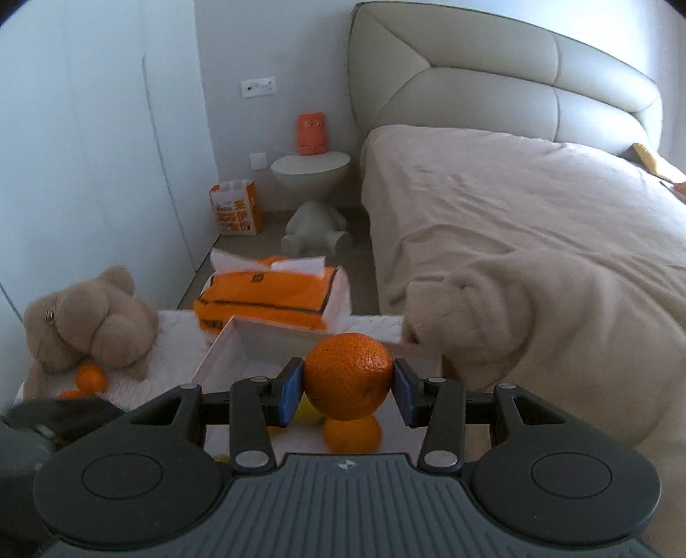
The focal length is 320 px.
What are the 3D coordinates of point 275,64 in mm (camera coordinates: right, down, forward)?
(-326, -1017, 1157)

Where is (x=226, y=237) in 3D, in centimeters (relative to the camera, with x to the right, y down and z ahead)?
(-62.7, -27.1, 156.9)

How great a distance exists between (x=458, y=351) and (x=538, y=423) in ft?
0.52

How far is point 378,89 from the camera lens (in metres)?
1.08

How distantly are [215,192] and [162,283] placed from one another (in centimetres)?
58.5

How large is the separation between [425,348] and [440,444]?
194 mm

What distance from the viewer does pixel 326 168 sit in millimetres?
1238

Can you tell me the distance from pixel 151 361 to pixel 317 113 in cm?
131.1

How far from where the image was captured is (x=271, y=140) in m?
1.41

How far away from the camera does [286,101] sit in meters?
1.28

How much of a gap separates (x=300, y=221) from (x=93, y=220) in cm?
90.9

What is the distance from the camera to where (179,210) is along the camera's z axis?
1.17 meters

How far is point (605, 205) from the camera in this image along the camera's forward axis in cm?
59.9

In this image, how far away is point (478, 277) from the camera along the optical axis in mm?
216

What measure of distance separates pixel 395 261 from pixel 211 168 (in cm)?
128.5

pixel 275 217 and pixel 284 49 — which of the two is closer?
pixel 284 49

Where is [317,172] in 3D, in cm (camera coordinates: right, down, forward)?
(-11.6, -46.6, 121.2)

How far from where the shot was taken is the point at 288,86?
122.7cm

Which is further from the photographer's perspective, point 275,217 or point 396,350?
point 275,217

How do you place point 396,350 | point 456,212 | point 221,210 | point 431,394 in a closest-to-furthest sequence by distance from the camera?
point 431,394 < point 396,350 < point 456,212 < point 221,210

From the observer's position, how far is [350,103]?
1.27 meters

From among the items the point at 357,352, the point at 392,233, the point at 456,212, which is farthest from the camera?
the point at 392,233

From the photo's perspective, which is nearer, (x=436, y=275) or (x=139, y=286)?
(x=436, y=275)
